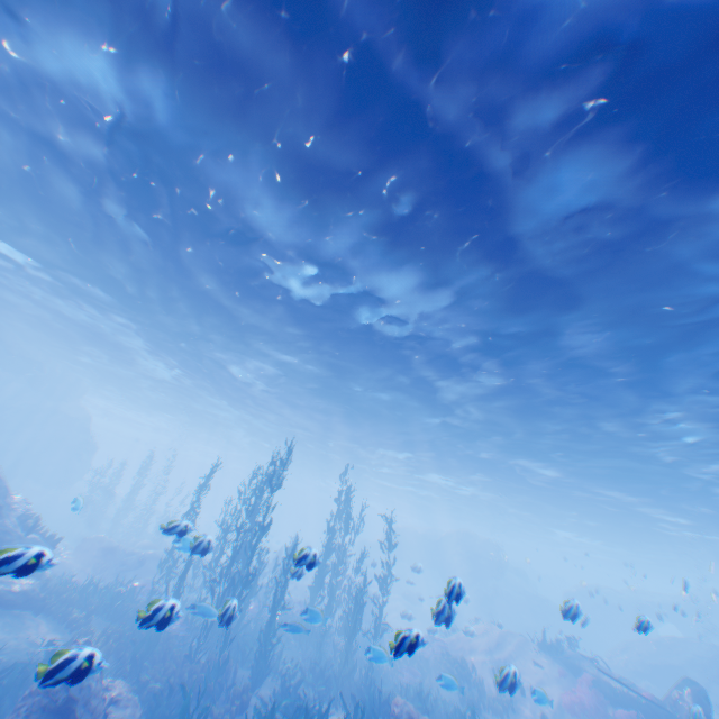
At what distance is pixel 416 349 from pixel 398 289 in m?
3.64

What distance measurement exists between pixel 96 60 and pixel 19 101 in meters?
3.18

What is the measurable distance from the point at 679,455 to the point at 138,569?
1191 inches

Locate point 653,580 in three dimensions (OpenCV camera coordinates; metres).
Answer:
(49.93, 37.52, 61.09)

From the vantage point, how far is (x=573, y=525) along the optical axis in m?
37.1

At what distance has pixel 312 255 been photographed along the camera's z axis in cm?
1092

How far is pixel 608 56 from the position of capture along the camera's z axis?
5352 millimetres

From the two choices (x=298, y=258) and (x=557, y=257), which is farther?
(x=298, y=258)

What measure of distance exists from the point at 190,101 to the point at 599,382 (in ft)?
48.4

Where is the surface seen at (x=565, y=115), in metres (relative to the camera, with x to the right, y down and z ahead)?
(3.51, -4.17, 6.13)

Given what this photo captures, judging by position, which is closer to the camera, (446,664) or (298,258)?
(298,258)

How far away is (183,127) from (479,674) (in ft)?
81.5

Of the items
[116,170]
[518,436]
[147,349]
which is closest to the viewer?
[116,170]

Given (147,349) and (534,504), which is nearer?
(147,349)

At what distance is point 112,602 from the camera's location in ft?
47.2

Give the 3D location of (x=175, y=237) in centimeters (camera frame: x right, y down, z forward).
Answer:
(-607, -403, 1188)

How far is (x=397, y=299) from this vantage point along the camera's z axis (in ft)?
38.5

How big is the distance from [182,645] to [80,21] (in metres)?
18.7

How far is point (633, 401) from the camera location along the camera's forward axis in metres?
13.5

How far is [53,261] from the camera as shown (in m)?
15.5

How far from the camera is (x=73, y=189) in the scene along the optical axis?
11.1m

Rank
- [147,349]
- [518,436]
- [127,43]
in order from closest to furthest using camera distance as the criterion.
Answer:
1. [127,43]
2. [518,436]
3. [147,349]

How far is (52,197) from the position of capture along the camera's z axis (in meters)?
11.7
